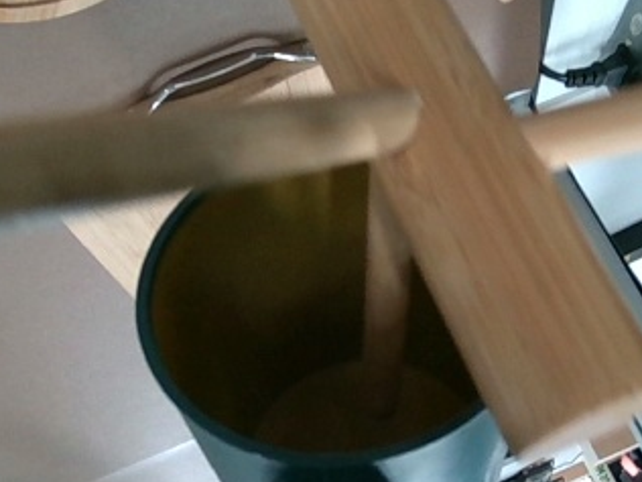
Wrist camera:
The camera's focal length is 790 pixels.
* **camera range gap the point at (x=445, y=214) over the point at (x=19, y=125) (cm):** 4.2
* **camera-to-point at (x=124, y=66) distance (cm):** 42.5
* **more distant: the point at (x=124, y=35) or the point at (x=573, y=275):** point at (x=124, y=35)
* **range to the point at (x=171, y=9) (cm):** 40.5
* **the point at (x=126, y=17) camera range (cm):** 39.8
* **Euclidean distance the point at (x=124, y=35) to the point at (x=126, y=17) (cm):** 1.2
